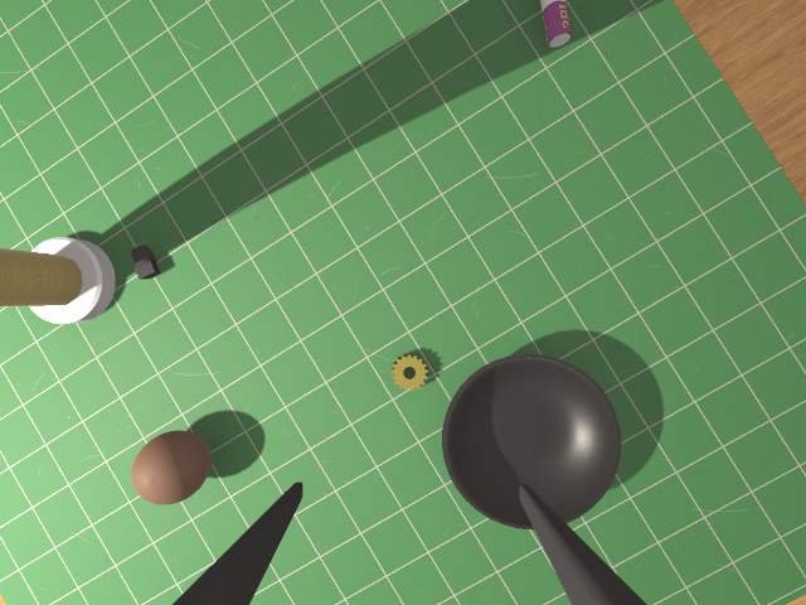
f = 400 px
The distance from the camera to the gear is 39.0 centimetres.
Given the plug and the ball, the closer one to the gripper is the ball.
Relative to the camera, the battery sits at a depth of 36.9 centimetres.
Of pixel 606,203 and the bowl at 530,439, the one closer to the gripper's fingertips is the bowl.
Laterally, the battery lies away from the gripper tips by 13.5 centimetres right.
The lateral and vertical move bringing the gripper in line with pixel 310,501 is 10.4 centimetres left and 15.2 centimetres down.
